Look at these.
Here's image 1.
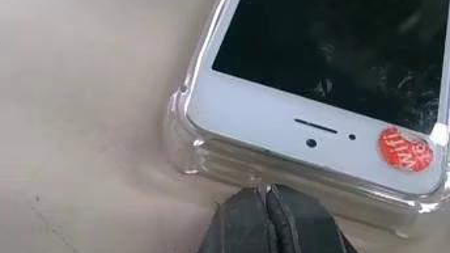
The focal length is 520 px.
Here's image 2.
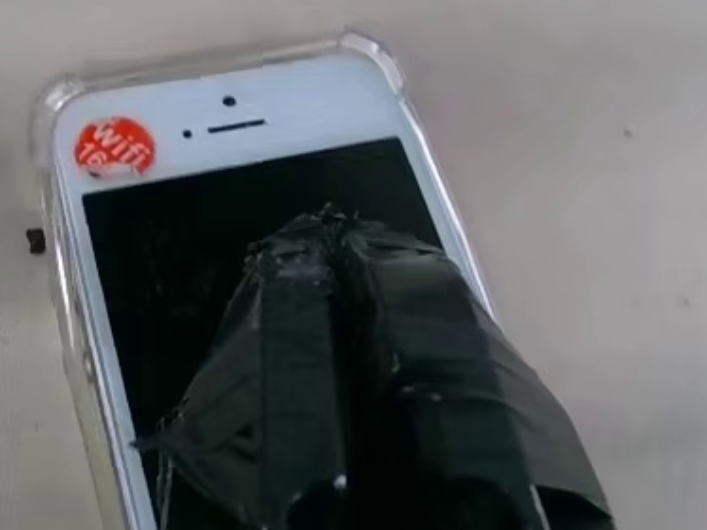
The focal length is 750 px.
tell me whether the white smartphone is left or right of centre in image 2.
Left.

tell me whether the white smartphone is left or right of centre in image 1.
Right.

